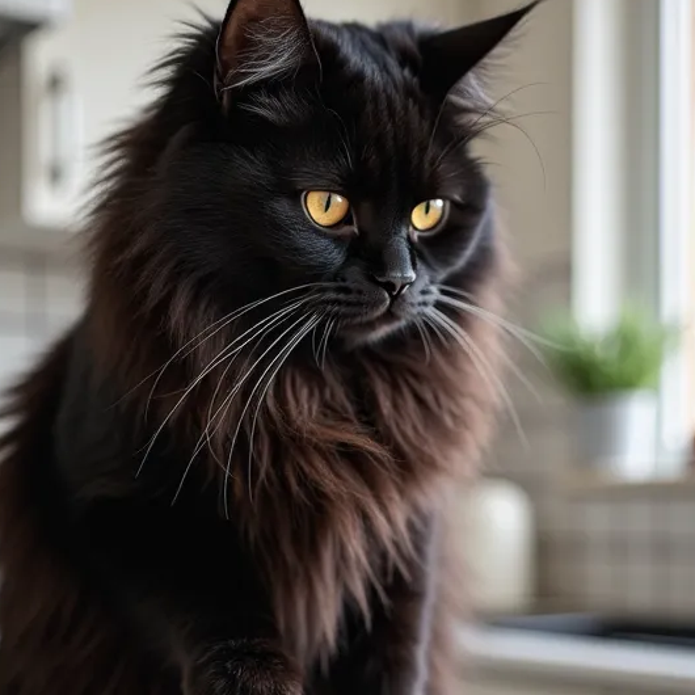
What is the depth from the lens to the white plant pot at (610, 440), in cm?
274.2
